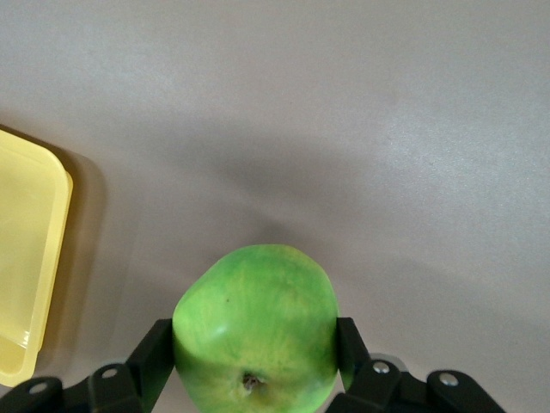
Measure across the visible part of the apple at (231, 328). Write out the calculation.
True size ≈ 6.6 cm
Edges: (173, 328), (335, 328)
Size in pixels = 335 - 173 = 162 px
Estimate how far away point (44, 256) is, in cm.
31.9
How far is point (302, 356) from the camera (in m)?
0.120
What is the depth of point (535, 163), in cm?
23.1
